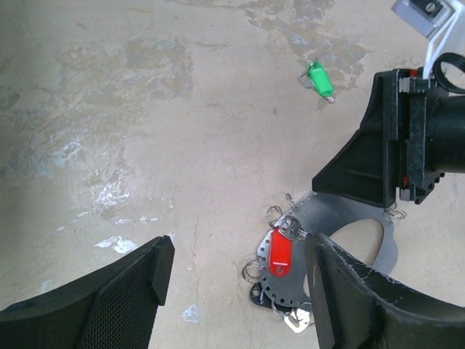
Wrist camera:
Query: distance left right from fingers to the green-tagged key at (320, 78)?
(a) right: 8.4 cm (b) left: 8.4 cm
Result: (a)
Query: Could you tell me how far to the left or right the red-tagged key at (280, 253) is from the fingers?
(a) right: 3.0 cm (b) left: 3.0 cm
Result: (a)
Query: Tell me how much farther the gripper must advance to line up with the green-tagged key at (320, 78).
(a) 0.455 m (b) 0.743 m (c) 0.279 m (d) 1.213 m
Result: (c)
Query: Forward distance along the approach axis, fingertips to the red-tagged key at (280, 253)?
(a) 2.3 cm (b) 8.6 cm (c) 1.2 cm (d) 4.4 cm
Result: (b)
